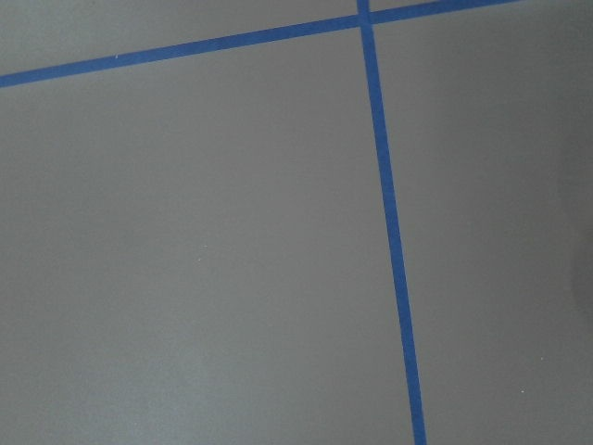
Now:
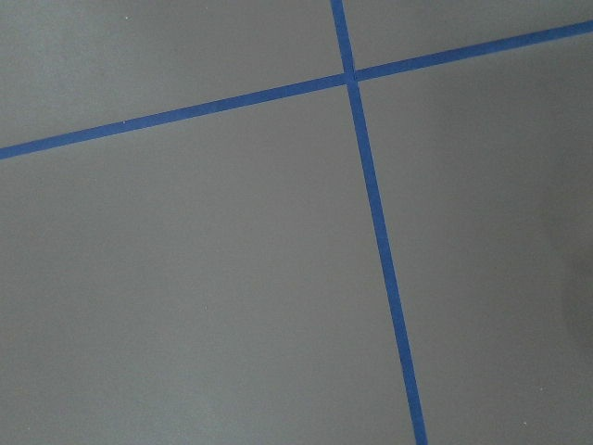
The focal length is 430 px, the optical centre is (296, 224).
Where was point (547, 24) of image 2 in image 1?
out of view
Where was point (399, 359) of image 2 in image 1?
[397, 322]
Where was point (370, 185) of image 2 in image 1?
[378, 139]
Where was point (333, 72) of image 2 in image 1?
[345, 13]
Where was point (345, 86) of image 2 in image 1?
[358, 29]
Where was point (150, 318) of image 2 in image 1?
[139, 268]
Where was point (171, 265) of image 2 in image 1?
[163, 214]
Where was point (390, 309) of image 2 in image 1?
[391, 270]
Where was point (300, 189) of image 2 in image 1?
[304, 139]
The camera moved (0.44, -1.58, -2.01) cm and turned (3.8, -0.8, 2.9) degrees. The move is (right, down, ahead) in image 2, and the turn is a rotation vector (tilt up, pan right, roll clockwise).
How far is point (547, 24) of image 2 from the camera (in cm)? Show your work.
Match in image 1: out of view, so can't triangulate
Estimated depth ≈ 35.9 cm
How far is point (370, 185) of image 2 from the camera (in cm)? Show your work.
Match in image 1: (378, 139)
Lens distortion: small
Without the rotation = (378, 139) rotated by (-3.8, 0.8, -2.9) degrees = (380, 164)
Shift in y = 164 - 185 = -21 px
Pixels from centre = 164 - 224 = -60 px
Depth = (focal length * move down - pixels from centre * move ahead) / shift = (430 * (-1.58) - (-60) * (-2.01)) / (-21) = (-679.4 - 120.6) / (-21) = -800 / (-21) = 38.1 cm
